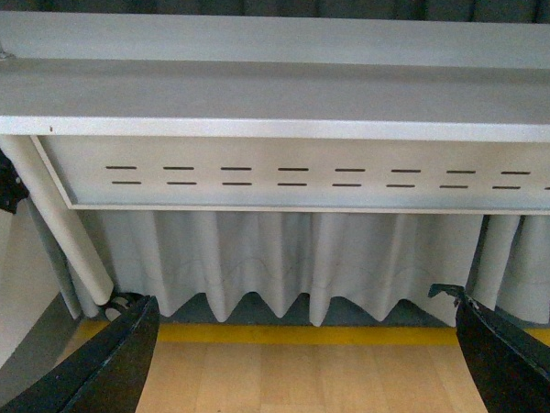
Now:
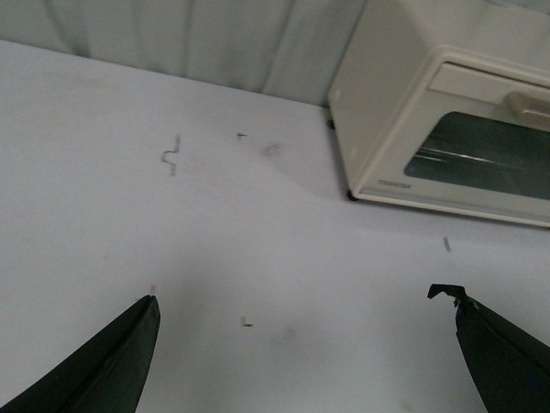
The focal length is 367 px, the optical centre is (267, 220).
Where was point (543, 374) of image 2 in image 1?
on the gripper
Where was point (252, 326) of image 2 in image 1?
out of view
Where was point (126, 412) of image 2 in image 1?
on the gripper
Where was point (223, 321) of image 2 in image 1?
out of view
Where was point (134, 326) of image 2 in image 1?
on the gripper
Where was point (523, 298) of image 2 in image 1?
out of view
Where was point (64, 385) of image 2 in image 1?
on the gripper
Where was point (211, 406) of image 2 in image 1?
out of view
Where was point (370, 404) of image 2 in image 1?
out of view
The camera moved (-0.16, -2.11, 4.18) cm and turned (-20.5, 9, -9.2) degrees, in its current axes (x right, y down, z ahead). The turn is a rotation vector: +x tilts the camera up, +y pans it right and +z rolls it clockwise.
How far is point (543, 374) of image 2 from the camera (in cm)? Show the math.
Match in image 1: it moves with the camera, so can't triangulate
Depth ~ 7.1 cm
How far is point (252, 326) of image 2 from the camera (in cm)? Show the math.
Match in image 1: out of view, so can't triangulate
Depth ~ 32.3 cm
